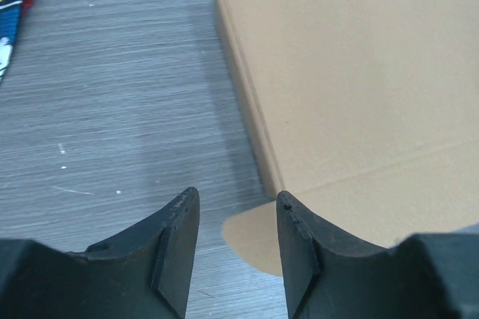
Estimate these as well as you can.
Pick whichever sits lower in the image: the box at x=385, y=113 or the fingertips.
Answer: the fingertips
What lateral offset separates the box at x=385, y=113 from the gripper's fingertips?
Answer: right by 11.2 centimeters
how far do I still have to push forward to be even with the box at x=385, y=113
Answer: 8.5 centimeters
